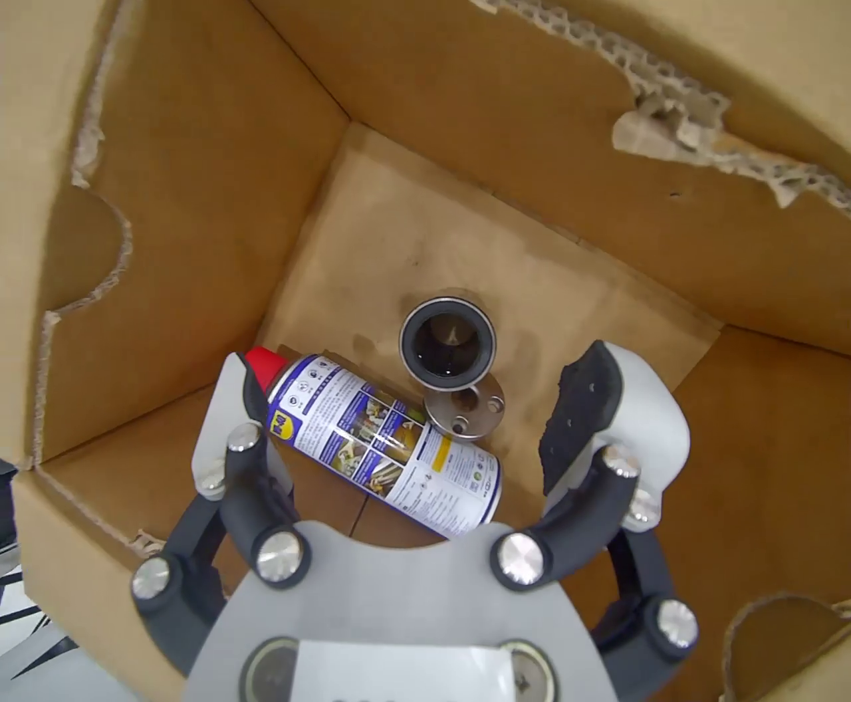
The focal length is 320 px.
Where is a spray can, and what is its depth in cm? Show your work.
Location: (382, 445)
Edges: (345, 477), (392, 396)
Span in the image = sqrt((392 - 345)^2 + (477 - 396)^2) = 94 px
Real span: about 5.8 cm
Distance from the camera = focal length * real span / span in the image = 320 * 5.8 / 94 = 19.7 cm
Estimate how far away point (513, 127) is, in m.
0.114
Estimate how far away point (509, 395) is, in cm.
23.5
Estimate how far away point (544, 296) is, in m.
0.215
